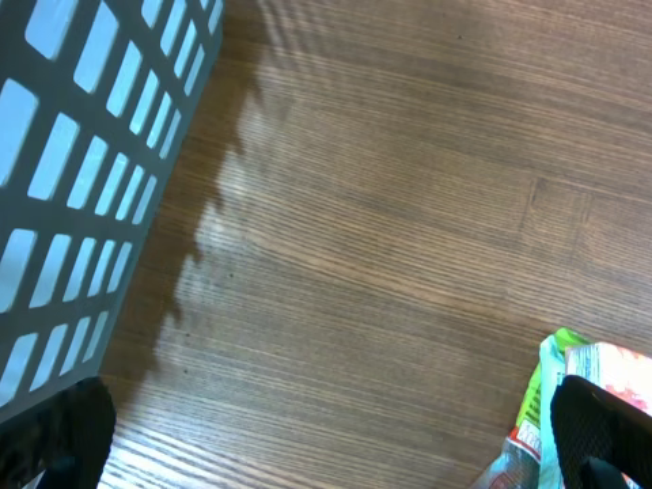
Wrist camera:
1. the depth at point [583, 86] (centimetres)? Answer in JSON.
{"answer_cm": 28.3}
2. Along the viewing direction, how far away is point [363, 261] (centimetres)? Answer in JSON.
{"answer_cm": 27.5}
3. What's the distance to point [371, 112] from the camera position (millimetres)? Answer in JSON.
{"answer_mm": 284}
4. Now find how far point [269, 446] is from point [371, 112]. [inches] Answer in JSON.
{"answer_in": 8.6}
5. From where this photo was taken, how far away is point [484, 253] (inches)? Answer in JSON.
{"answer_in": 10.8}
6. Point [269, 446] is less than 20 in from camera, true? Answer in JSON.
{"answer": true}
